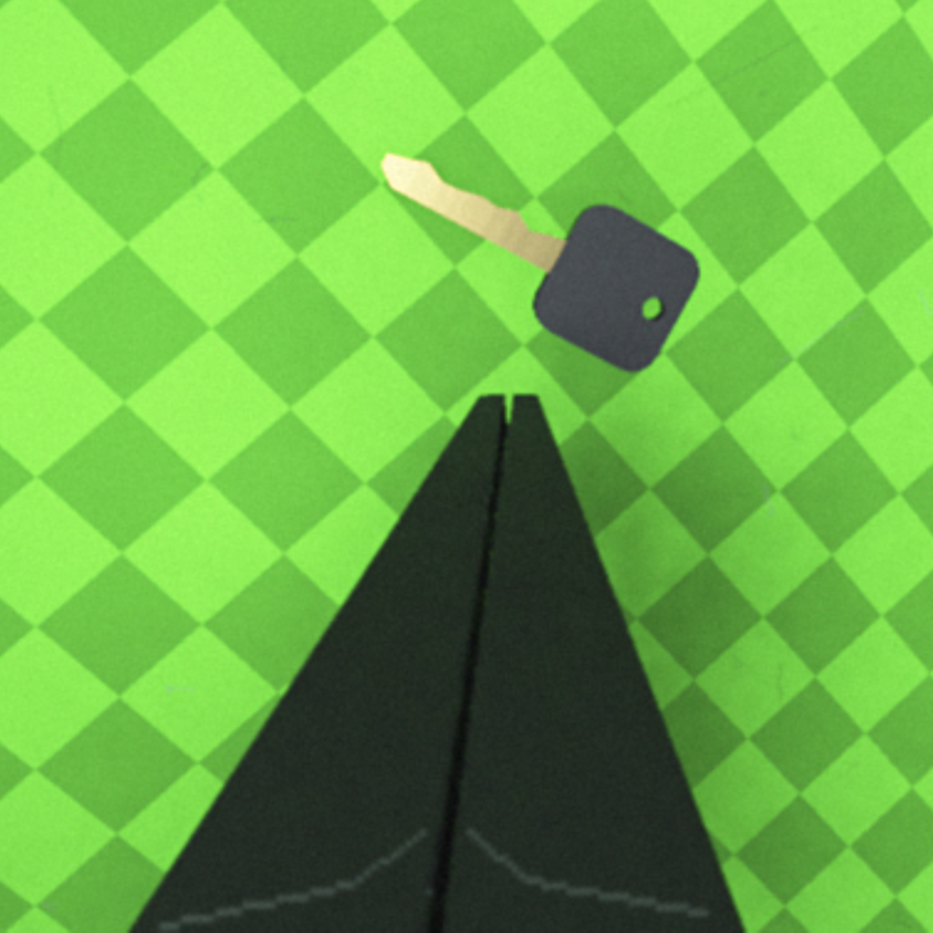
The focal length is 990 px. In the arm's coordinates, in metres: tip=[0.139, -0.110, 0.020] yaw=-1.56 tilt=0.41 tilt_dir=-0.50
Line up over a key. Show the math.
Key: pixel (580, 268)
Where the gripper would land: (469, 336)
Gap right in the image: about 0.019 m
Gap up in the image: about 0.011 m
Image right, in the arm's axes = (cos(yaw), sin(yaw)) = (cos(-1.56), sin(-1.56)) = (0.011, -1.000)
Image up, in the arm's axes = (-sin(yaw), cos(yaw)) = (1.000, 0.011)
Move = gap right * image right + gap up * image up = 0.019 * (0.011, -1.000) + 0.011 * (1.000, 0.011) = (0.011, -0.019) m
Goal = tip + move = (0.139, -0.110) + (0.011, -0.019) = (0.150, -0.129) m
Length of the move = sqrt(0.011^2 + (-0.019)^2) = 0.022 m
Lined up already (within 0.02 m)? 0.022 >= 0.02, so no
